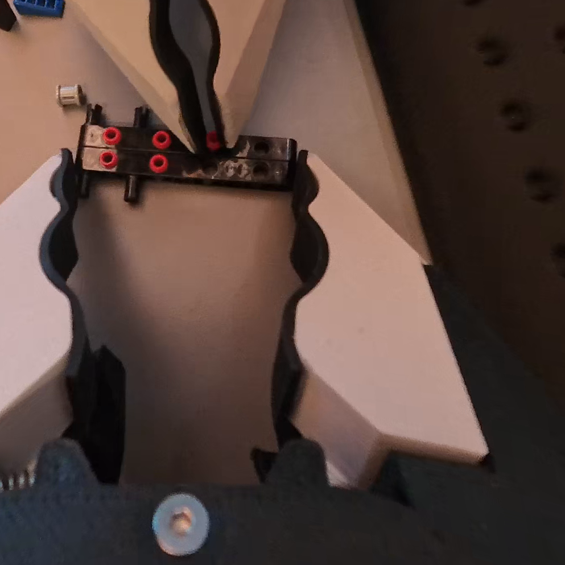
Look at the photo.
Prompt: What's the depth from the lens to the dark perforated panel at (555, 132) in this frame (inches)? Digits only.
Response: 5.8

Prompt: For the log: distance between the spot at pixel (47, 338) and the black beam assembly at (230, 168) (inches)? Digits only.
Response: 3.4

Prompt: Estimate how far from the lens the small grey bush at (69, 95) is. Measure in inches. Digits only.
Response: 5.2

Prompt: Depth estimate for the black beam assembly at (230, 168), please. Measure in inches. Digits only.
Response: 5.5

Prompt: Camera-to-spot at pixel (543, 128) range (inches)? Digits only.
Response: 5.8

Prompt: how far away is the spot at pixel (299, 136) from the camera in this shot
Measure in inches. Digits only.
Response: 6.0

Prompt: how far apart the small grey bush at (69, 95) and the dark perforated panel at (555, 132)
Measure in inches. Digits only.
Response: 5.9

